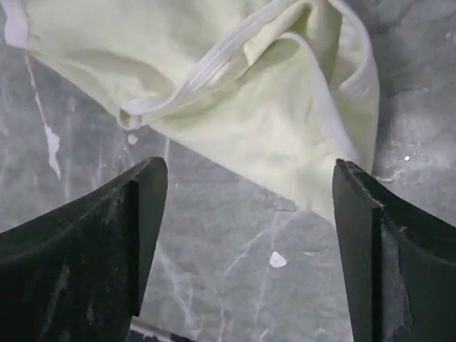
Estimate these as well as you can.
Lateral offset, tool tip to the cream cloth at (232, 66)? Left: 0.9 centimeters.
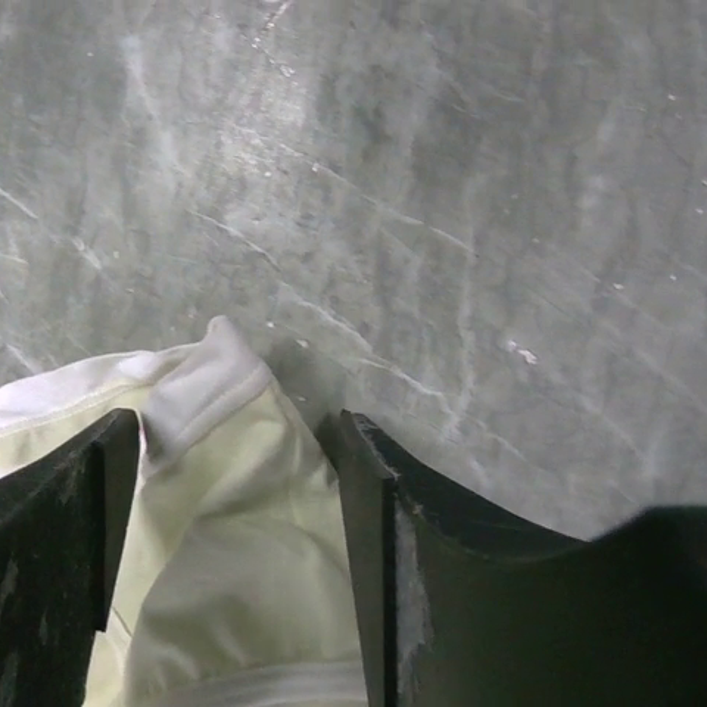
Lateral offset, tool tip to the cloth at (230, 634)? Left: 0.1 centimeters.
